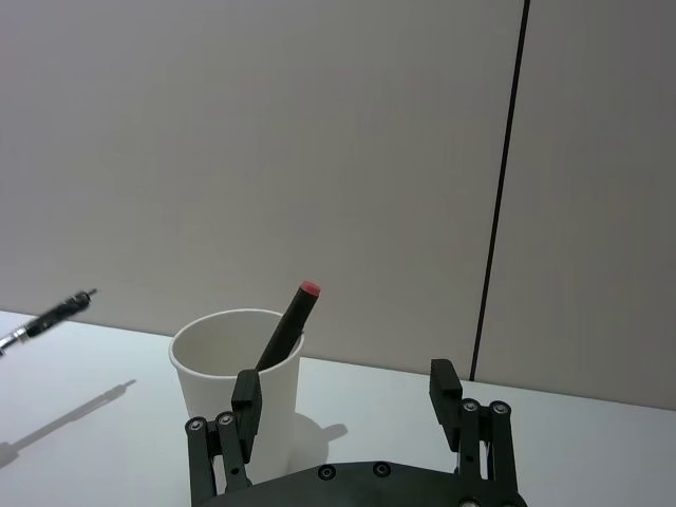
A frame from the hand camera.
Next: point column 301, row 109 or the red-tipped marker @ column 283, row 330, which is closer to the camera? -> The red-tipped marker @ column 283, row 330.
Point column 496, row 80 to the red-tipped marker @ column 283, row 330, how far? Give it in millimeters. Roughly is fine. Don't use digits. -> Two hundred forty-six millimetres.
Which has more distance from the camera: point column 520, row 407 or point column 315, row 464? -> Point column 520, row 407.
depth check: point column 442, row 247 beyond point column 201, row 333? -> Yes.
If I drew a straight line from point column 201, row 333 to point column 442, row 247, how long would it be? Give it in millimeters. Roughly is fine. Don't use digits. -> Two hundred seventeen millimetres.
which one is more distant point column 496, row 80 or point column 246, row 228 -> Point column 246, row 228.
